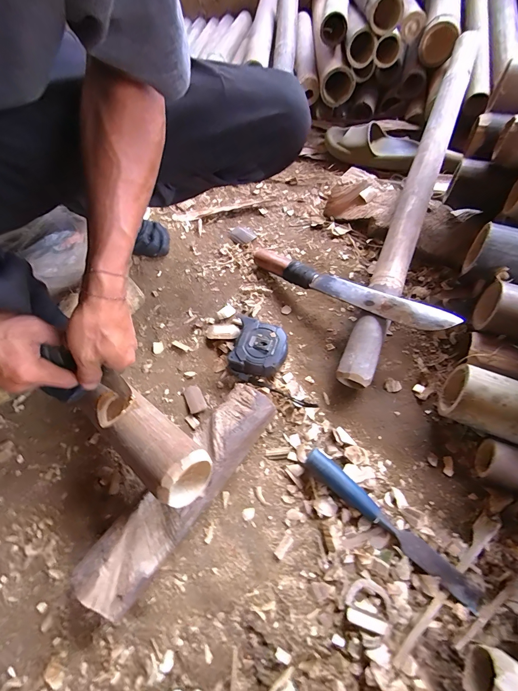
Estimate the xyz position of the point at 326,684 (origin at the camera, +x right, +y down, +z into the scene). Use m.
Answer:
(0.067, 0.331, 0.300)

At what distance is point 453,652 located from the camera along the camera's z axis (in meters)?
0.309

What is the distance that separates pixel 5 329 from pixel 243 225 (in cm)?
49.0

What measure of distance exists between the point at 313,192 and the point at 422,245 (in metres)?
0.286

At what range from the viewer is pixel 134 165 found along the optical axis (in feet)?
0.967

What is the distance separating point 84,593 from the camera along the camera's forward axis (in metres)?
0.297

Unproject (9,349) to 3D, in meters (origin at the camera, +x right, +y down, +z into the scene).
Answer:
(-0.241, 0.004, 0.296)

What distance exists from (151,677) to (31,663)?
0.412 ft

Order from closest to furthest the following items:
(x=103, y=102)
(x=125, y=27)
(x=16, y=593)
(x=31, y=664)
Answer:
(x=125, y=27) < (x=103, y=102) < (x=31, y=664) < (x=16, y=593)

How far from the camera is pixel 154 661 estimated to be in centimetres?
31.0

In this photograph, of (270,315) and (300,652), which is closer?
(300,652)

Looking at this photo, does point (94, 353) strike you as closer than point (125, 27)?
No

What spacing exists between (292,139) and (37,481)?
22.29 inches

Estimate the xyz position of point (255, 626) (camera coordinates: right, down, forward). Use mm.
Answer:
(-4, 292, 319)

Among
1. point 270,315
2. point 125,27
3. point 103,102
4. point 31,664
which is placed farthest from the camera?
point 270,315

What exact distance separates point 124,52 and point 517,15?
90.5 cm

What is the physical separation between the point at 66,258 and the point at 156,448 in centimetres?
39.8

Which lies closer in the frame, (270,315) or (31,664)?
(31,664)

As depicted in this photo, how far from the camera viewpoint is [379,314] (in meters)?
0.441

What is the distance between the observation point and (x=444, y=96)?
61.0 centimetres

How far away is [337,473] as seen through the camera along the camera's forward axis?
36.5 centimetres

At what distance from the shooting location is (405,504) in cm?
36.8

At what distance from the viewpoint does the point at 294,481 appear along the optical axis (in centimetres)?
38.7
